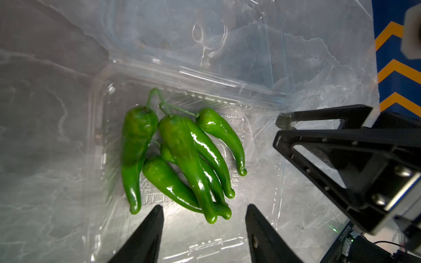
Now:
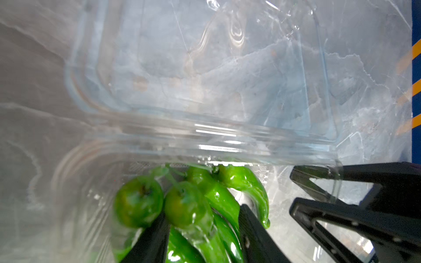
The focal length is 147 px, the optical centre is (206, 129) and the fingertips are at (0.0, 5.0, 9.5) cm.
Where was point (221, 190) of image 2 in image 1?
[201, 132]
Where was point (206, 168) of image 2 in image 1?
[190, 114]
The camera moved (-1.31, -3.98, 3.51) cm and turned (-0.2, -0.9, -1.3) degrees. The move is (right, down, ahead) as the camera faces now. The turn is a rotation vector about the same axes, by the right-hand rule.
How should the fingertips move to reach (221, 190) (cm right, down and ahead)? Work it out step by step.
Match in image 1: (201, 132)
Lens distortion: small, but non-square pixels can throw off triangulation
Depth ≈ 11.8 cm
Right of the camera ≈ 1.2 cm
Down from the camera ≈ 4.6 cm
Offset = (right, down, depth) - fingertips = (1.2, 4.6, 11.8) - (0.0, 5.0, 9.5) = (1.2, -0.4, 2.3) cm
Between the fingers? no
